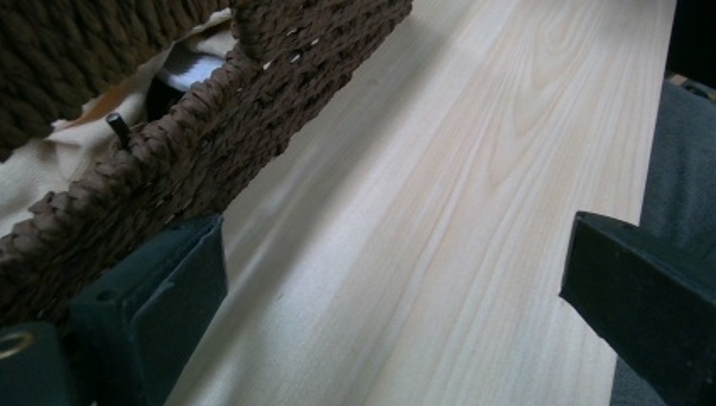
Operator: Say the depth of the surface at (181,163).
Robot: 10.5 centimetres.
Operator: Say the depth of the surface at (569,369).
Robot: 13.9 centimetres.
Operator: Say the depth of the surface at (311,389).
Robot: 12.3 centimetres.
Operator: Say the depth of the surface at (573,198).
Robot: 18.0 centimetres.
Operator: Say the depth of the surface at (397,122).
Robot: 18.5 centimetres.
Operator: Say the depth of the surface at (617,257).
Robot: 7.6 centimetres.
